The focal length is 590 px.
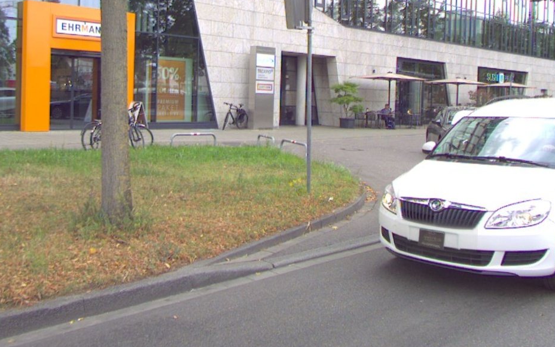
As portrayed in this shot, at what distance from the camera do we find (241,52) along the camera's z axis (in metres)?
24.7

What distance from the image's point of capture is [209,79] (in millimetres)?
23536

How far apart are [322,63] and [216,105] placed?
8856 mm

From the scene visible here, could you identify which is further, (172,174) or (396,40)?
(396,40)

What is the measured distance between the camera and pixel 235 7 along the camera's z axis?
951 inches

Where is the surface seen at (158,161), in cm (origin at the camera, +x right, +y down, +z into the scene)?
(-234, -22, 1147)

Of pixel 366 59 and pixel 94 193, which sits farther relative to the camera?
pixel 366 59

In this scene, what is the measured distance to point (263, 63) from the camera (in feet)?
81.0

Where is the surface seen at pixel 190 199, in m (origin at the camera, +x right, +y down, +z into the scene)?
(-1.14, 0.32, 7.68)

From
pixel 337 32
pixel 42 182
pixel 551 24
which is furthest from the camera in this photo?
pixel 551 24

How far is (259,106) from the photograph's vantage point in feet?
81.2

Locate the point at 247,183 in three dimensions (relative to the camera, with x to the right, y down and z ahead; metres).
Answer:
(-0.48, 0.15, 9.13)

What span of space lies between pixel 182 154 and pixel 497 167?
8.38 metres

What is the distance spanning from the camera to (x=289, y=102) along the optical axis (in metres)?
29.9

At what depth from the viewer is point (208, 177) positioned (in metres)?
9.75

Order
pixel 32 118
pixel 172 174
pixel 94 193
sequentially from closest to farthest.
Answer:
pixel 94 193
pixel 172 174
pixel 32 118

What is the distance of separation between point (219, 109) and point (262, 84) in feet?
7.11

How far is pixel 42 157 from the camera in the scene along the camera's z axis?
1098 centimetres

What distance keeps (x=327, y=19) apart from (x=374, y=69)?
450 centimetres

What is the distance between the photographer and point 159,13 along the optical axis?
37.5 metres

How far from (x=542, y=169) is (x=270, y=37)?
21197 millimetres

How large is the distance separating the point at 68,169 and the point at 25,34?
9.84 meters
